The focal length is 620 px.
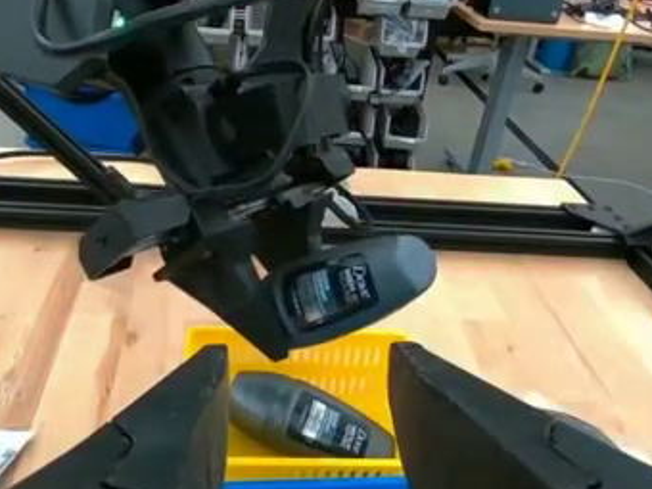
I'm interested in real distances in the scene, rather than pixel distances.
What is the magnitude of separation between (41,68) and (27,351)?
26.0 centimetres

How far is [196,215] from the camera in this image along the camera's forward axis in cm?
29.2

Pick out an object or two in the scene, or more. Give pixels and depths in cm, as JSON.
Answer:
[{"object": "navy bottle", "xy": [338, 288], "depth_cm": 29.8}]

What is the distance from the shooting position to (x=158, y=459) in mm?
62

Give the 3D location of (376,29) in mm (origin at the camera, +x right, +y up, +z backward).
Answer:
(159, 706, -2095)

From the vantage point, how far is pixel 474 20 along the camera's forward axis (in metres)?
2.052

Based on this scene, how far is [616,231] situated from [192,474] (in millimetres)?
680

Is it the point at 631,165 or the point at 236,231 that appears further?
the point at 631,165

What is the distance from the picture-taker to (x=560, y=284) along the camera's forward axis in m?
0.618

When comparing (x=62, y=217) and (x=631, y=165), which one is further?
(x=631, y=165)

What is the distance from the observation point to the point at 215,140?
12.17 inches

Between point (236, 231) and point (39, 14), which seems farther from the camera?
point (236, 231)

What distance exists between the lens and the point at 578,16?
2.186 m

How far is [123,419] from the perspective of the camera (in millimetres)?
71

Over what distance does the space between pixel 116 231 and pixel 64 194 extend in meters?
0.384

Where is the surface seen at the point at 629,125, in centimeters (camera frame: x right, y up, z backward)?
(167.5, 66.0, -370.8)

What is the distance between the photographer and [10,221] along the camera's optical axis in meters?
0.565

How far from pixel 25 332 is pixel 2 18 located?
274 mm
